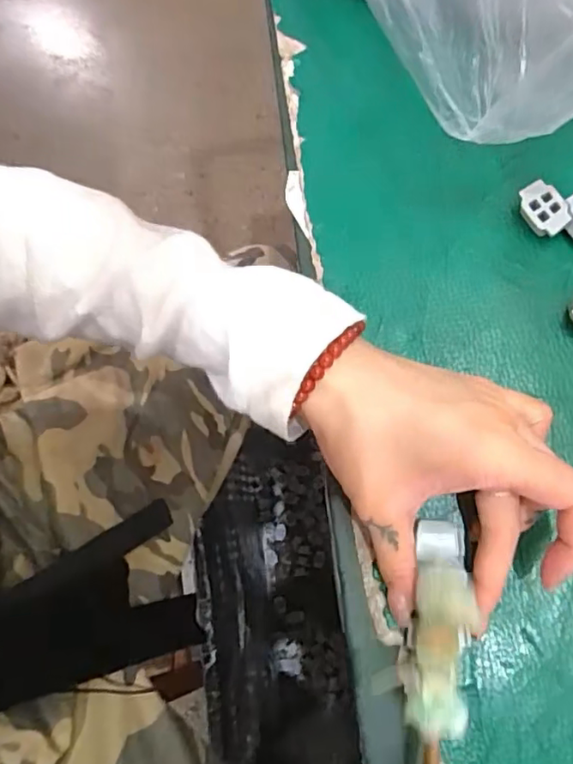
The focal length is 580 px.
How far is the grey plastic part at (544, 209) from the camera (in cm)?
29.1
